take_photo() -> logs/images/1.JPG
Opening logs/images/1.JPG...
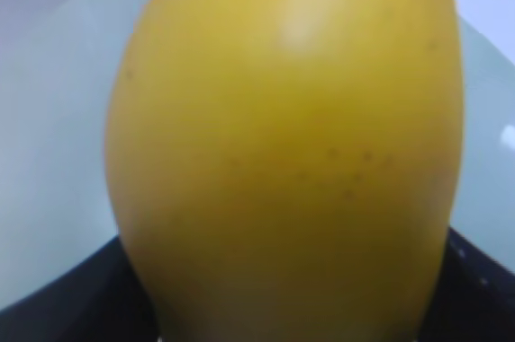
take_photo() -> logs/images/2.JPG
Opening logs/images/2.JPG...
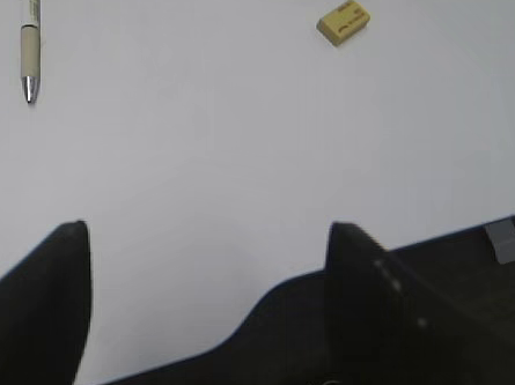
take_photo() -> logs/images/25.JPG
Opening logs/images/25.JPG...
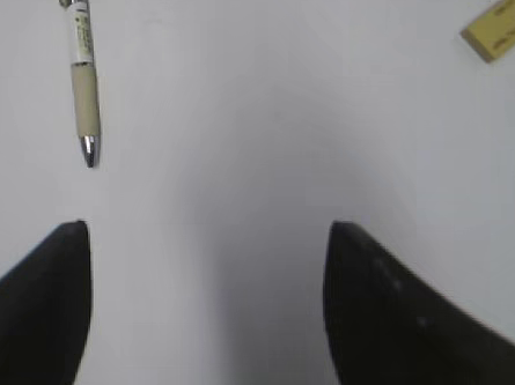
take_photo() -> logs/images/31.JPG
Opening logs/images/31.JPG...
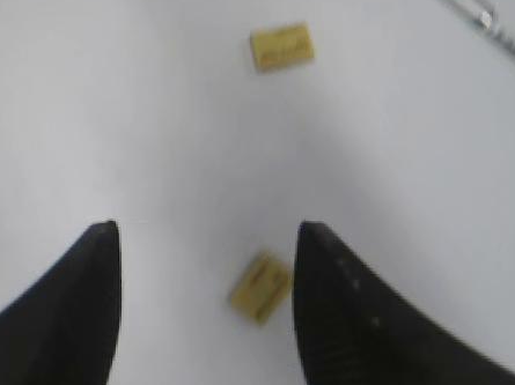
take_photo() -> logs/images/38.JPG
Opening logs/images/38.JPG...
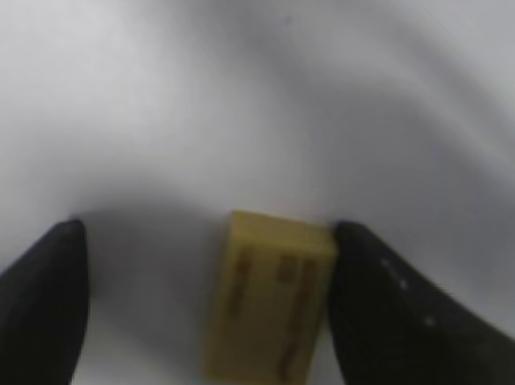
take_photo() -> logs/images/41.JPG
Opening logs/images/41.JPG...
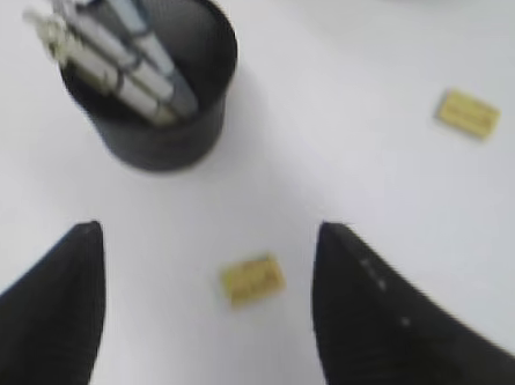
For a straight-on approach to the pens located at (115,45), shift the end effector 39 millimeters left and 11 millimeters up.
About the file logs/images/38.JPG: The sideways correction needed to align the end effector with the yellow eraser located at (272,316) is 13 millimeters right.
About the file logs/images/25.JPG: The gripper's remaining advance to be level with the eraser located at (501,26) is 191 millimeters.
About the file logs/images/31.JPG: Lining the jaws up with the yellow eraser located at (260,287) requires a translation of 30 millimeters right and 113 millimeters down.
